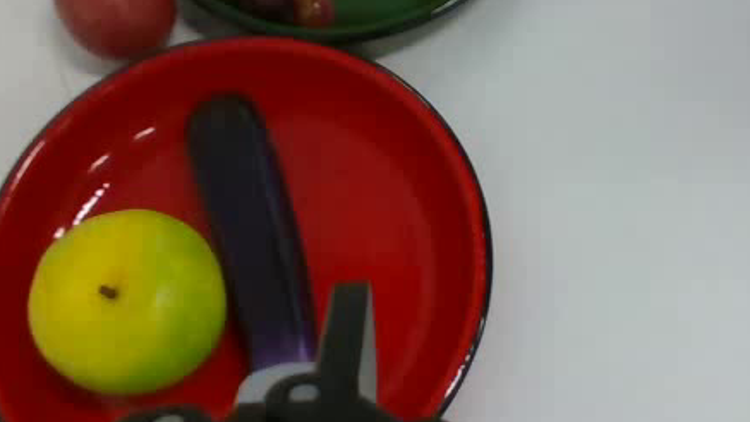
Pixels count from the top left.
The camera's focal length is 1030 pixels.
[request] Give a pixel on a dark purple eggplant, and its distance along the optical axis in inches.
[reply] (246, 208), 19 inches
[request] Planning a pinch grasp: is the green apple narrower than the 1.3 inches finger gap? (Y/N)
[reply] N
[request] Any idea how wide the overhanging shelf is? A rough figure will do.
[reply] This image doesn't seem to have an overhanging shelf in it.
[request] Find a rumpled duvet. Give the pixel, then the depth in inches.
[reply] No rumpled duvet in view, so I can't say.
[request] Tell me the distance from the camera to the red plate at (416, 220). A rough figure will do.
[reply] 19 inches
